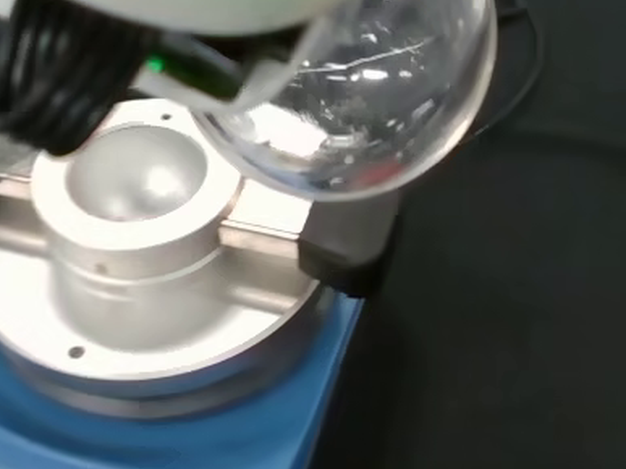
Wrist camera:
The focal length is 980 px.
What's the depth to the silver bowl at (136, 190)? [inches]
approximately 14.6 in
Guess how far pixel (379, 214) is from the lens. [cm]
approximately 33.9 cm
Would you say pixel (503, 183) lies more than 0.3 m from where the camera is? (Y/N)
Y
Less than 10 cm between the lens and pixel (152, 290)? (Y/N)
N
